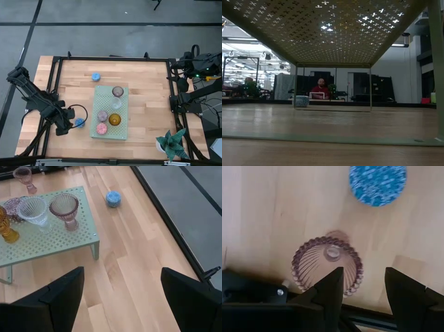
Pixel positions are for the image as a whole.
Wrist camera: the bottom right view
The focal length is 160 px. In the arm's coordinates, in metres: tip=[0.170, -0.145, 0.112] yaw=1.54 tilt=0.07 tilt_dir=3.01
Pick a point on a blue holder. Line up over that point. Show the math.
Blue holder: pixel (377, 179)
Spot straight below the gripper: (356, 236)
Offset right in the image ~ 0.022 m
Offset up in the image ~ 0.072 m
Image right, in the arm's axes = (cos(yaw), sin(yaw)) = (cos(1.54), sin(1.54)) = (0.031, 1.000)
Image up, in the arm's axes = (-sin(yaw), cos(yaw)) = (-1.000, 0.031)
Move = offset right * image right + offset up * image up = 0.022 * (0.031, 1.000) + 0.072 * (-1.000, 0.031) = (-0.071, 0.024) m
New position = tip + move = (0.170, -0.145) + (-0.071, 0.024) = (0.099, -0.121) m
Length of the move = sqrt((-0.071)**2 + 0.024**2) = 0.075 m
Lined up to begin with (within 0.02 m)? 0.075 >= 0.02, so no
